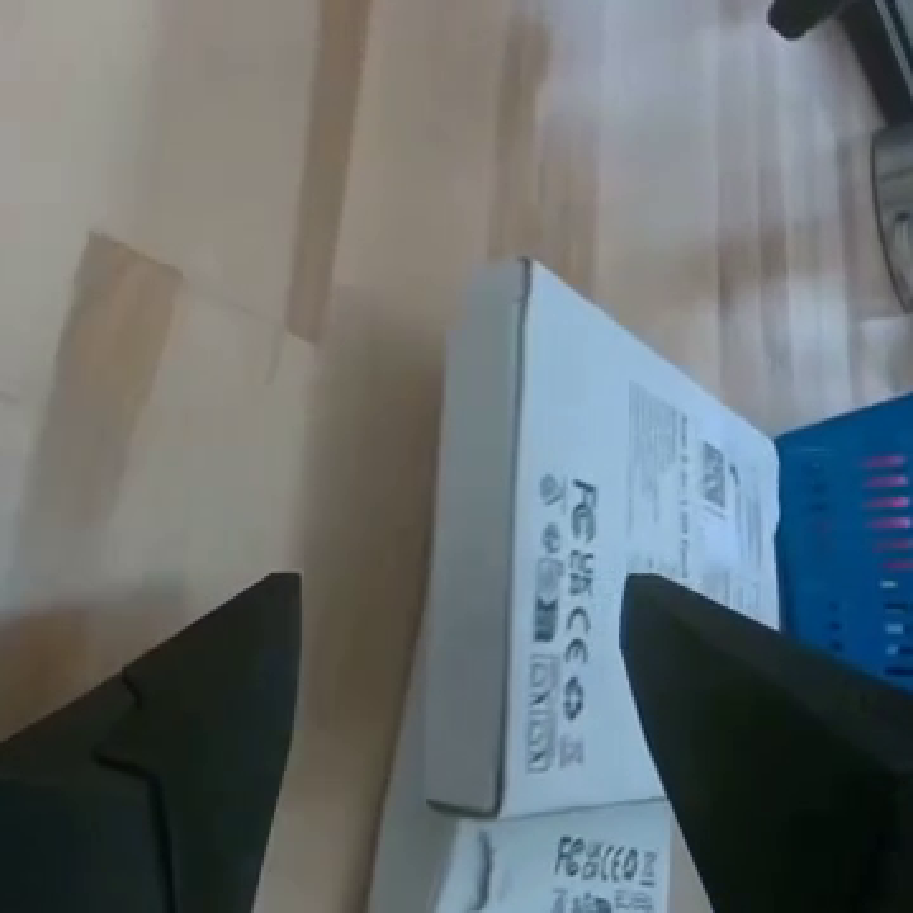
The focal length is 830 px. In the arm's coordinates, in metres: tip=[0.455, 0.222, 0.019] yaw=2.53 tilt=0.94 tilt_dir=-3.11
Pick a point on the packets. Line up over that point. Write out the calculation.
Packets: pixel (551, 571)
Where the gripper would land: (310, 598)
Error right in the image: about 0.018 m
Error up in the image: about 0.004 m
Image right, in the arm's axes = (cos(yaw), sin(yaw)) = (cos(2.53), sin(2.53)) = (-0.819, 0.574)
Image up, in the arm's axes = (-sin(yaw), cos(yaw)) = (-0.574, -0.819)
Move = error right * image right + error up * image up = 0.018 * (-0.819, 0.574) + 0.004 * (-0.574, -0.819) = (-0.017, 0.007) m
Goal = tip + move = (0.455, 0.222) + (-0.017, 0.007) = (0.438, 0.229) m
Distance to move = sqrt((-0.017)^2 + 0.007^2) = 0.018 m
Lined up to begin with (within 0.02 m)? 0.018 < 0.02, so yes
